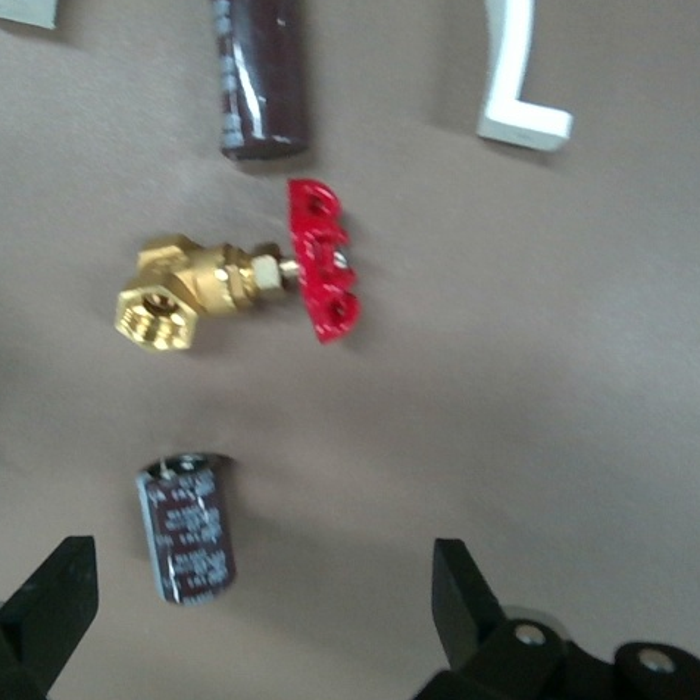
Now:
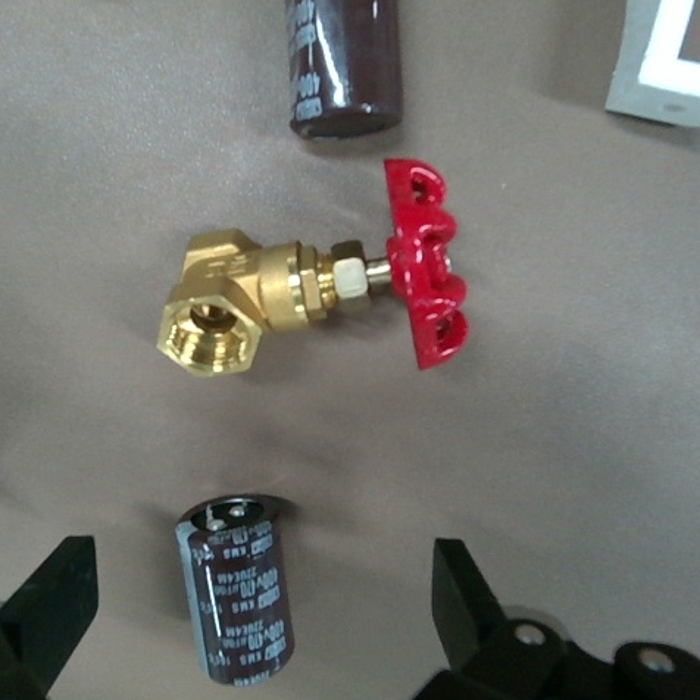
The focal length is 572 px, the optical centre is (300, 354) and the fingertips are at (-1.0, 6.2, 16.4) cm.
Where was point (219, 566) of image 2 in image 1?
[169, 505]
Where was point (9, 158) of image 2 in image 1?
out of view
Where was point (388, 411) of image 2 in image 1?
[309, 381]
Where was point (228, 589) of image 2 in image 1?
[177, 524]
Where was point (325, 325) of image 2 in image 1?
[253, 311]
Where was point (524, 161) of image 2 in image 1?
[415, 176]
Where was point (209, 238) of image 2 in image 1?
[159, 242]
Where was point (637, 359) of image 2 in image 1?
[513, 336]
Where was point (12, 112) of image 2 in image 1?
out of view
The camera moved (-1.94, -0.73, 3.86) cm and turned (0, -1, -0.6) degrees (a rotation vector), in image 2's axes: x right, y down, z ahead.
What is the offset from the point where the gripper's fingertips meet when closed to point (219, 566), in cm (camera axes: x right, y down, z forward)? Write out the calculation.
In image 1: (169, 505)
Lens distortion: small
Without the rotation = (169, 505) rotated by (0, 1, 0.6) degrees = (178, 503)
Shift in y = 503 - 566 = -63 px
Pixels from centre = 503 - 354 = 149 px
Depth = (focal length * move down - pixels from centre * move ahead) / shift = (572 * (-0.73) - 149 * 3.86) / (-63) = (-417.56 - 575.14) / (-63) = -992.7 / (-63) = 15.8 cm
Right of the camera = (x - centre x) * depth / focal length = (219 - 300) * 15.8 / 572 = -2.2 cm
Down from the camera = (y - centre y) * depth / focal length = (566 - 354) * 15.8 / 572 = 5.9 cm
Offset = (right, down, depth) - fingertips = (-2.2, 5.9, 15.8) - (-1.0, 6.2, 16.4) = (-1.2, -0.3, -0.6) cm
Between the fingers? yes
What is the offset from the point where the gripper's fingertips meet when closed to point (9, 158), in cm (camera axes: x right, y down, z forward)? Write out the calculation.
In image 1: out of view, so can't triangulate
Depth ≈ 16.7 cm
Right of the camera = (x - centre x) * depth / focal length = (9 - 300) * 16.7 / 572 = -8.5 cm
Down from the camera = (y - centre y) * depth / focal length = (158 - 354) * 16.7 / 572 = -5.7 cm
Offset = (right, down, depth) - fingertips = (-8.5, -5.7, 16.7) - (-1.0, 6.2, 16.4) = (-7.5, -11.9, 0.3) cm
Between the fingers? no
